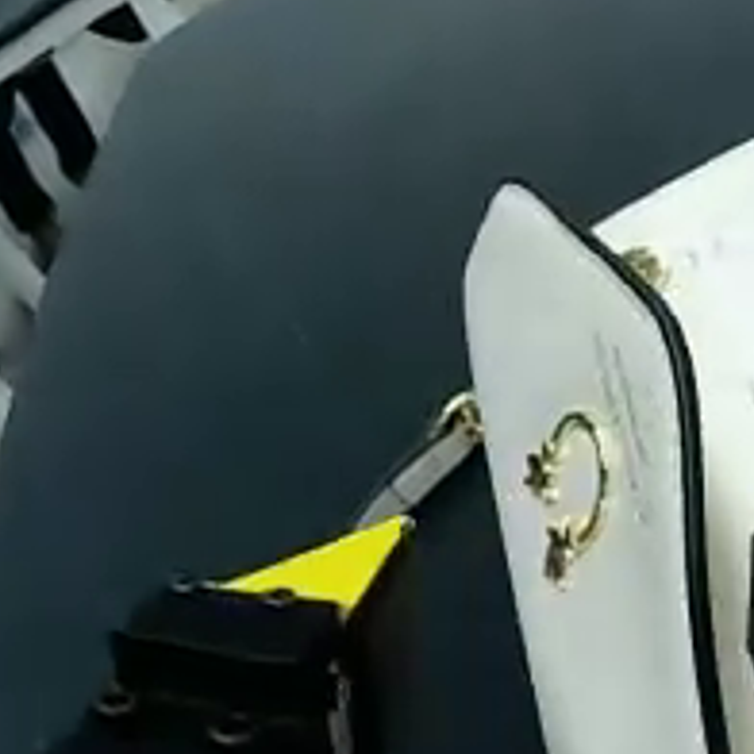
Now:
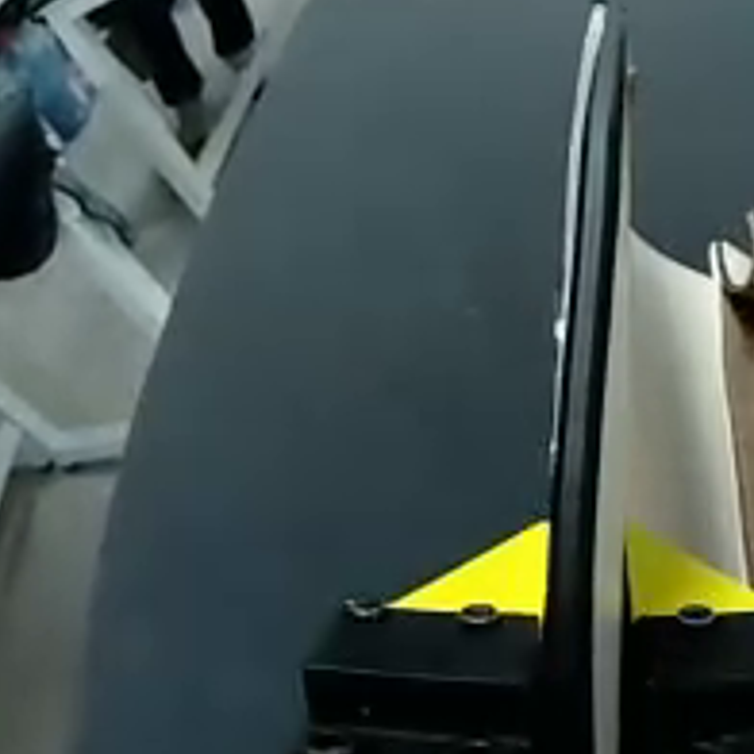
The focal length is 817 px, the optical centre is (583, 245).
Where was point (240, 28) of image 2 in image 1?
[84, 147]
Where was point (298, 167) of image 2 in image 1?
[126, 230]
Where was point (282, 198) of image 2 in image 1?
[113, 262]
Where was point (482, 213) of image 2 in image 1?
[311, 237]
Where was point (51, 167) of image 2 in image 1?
out of view
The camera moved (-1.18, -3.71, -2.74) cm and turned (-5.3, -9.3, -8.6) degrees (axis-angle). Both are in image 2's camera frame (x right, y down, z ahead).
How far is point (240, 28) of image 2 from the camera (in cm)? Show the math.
Same point in image 1: (84, 147)
Lens distortion: too large to triangulate
Estimated depth: about 251.6 cm
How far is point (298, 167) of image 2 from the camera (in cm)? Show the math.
Same point in image 1: (126, 230)
Lens distortion: too large to triangulate
Estimated depth: about 50.1 cm
